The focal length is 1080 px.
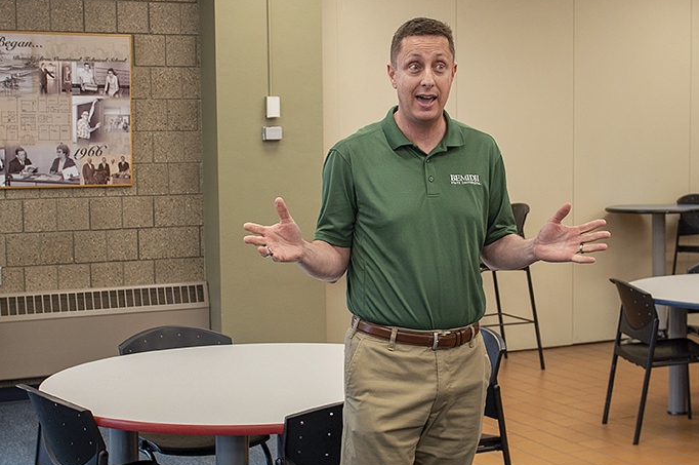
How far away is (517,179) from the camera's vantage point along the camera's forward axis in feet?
27.9

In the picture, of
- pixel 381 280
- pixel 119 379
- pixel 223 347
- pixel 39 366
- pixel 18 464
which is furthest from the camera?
pixel 39 366

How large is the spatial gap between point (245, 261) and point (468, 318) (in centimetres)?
471

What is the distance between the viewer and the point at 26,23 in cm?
695

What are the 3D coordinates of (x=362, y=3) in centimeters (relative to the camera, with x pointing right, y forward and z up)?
(9, 791, 163)

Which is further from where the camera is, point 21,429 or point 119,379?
point 21,429

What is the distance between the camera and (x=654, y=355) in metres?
5.69

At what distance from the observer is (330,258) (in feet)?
9.00

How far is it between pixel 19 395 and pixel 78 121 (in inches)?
72.8

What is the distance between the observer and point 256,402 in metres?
3.41

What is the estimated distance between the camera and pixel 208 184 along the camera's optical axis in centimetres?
742

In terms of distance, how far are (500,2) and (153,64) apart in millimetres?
2760

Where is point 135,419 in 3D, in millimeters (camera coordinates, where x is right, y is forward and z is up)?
(-635, 3197, -555)

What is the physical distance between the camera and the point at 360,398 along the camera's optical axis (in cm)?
271

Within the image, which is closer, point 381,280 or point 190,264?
point 381,280

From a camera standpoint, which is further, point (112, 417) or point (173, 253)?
point (173, 253)

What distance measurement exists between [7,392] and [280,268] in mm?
1987

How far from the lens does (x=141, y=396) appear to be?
138 inches

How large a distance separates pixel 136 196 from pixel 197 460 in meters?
2.35

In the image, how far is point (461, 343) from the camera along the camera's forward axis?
276cm

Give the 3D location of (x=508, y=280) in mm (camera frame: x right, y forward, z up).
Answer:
(1249, 8485, -381)

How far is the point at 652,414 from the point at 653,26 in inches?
155

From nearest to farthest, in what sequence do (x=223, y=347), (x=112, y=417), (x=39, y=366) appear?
(x=112, y=417) < (x=223, y=347) < (x=39, y=366)
